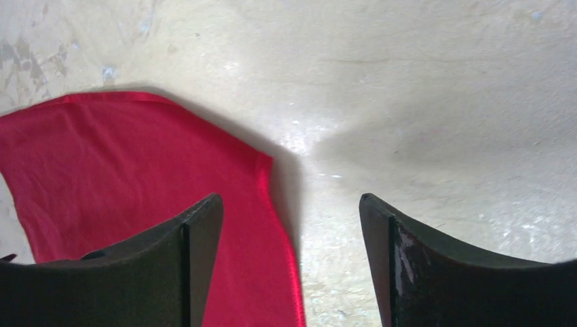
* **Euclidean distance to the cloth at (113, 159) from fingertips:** 22.9 cm
